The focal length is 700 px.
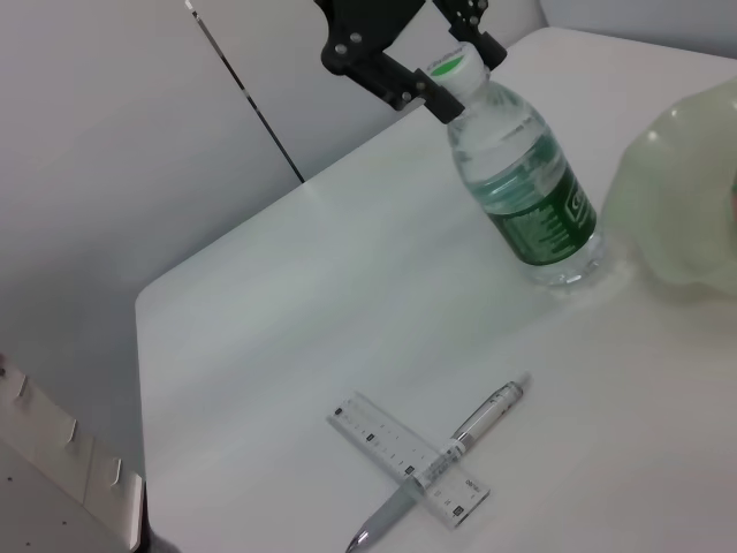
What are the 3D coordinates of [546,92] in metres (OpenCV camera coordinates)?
(0.174, -0.189, 0.715)

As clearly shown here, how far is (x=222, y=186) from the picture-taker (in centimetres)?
82.1

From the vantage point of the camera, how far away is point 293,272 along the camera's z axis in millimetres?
676

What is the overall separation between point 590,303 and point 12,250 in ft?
2.000

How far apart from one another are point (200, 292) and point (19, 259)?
0.205 metres

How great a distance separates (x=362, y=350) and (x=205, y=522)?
16.1 cm

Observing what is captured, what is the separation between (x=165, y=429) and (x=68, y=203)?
31.7 cm

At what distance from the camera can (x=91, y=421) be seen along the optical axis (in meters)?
0.870

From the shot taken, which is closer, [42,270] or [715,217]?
[715,217]

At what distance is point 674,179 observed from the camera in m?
0.459

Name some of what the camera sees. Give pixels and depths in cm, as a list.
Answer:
- bottle (524, 183): 40.0 cm
- pen (491, 409): 41.3 cm

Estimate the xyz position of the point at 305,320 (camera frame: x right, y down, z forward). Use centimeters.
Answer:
(-6.0, 3.6, 59.9)

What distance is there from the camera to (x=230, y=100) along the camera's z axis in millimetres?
784

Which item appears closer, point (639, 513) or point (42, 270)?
point (639, 513)

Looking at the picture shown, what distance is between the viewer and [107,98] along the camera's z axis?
2.399 feet

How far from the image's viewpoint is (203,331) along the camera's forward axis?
0.671 m

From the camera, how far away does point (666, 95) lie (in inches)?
23.70

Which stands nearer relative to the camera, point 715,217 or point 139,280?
point 715,217
